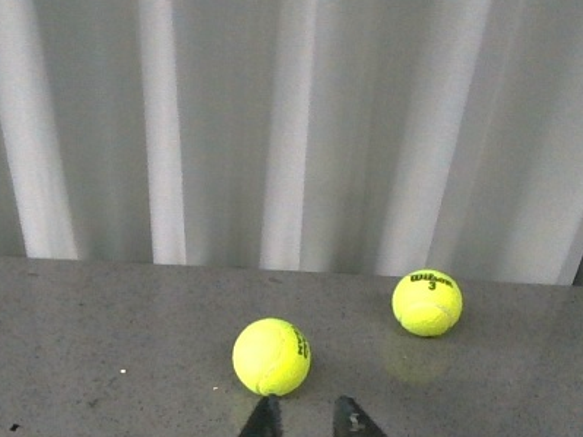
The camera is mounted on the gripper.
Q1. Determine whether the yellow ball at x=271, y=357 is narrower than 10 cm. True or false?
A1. true

